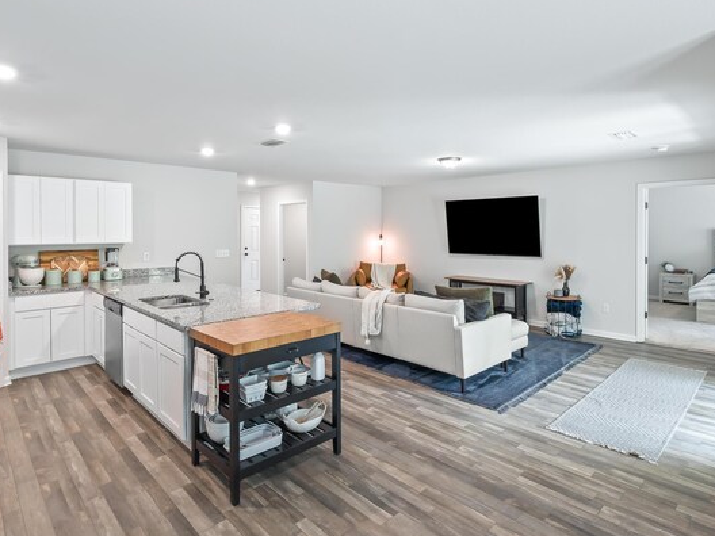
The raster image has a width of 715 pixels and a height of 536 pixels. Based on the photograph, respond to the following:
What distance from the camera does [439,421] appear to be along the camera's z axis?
3.45 meters

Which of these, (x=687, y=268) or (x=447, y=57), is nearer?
(x=447, y=57)

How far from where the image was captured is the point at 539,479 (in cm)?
268

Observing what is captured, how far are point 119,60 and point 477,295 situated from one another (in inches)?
143

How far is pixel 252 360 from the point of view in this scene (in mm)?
2427

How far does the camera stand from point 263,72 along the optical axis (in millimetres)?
2575

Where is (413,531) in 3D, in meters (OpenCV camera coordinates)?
(0.27, 1.29, 2.18)

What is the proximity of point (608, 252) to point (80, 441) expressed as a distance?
6.31 meters

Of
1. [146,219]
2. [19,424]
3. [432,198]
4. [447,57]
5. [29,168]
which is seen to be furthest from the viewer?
[432,198]

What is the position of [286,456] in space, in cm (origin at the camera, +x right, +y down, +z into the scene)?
(-43, 112, 262)

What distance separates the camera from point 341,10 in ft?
6.22

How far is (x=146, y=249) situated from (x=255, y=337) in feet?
12.3

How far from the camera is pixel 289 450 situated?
264 centimetres

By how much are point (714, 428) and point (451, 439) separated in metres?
2.01

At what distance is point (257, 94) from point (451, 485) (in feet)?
8.90

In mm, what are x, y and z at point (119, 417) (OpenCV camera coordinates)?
(-1841, 1159, 3350)

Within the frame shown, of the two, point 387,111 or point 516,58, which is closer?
point 516,58

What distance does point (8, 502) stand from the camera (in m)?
2.29

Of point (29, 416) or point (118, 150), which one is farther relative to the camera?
point (118, 150)

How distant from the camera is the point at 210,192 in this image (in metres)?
6.19

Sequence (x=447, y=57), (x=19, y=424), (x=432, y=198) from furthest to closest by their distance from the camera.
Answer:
(x=432, y=198) → (x=19, y=424) → (x=447, y=57)

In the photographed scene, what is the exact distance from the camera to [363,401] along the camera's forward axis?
12.5 ft

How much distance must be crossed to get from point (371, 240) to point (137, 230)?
4.45 metres
